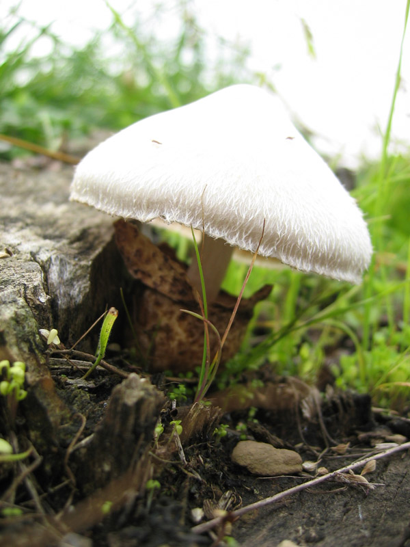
Check the length of the small green sprout at [103, 338]. Give it in cm. Use a full sentence. The maximum extent of the small green sprout at [103, 338] is roughly 2.2 cm.
What's the as-the-crow-flies distance from the twig at [91, 359] to the small pebble at [266, 459], in cm? Use a full sentence. The distance of the twig at [91, 359] from the small pebble at [266, 459] is about 6.1 cm.
How wide must the gripper open to fit around the twig at [91, 359], in cm? Use a full sentence. From the image, the width of the twig at [91, 359] is estimated at 0.2 cm.
I'd like the distance from the camera to the small green sprout at [103, 338]. Give it in cm. Use a full sentence. The picture puts the small green sprout at [103, 338] at a depth of 15.0 cm.
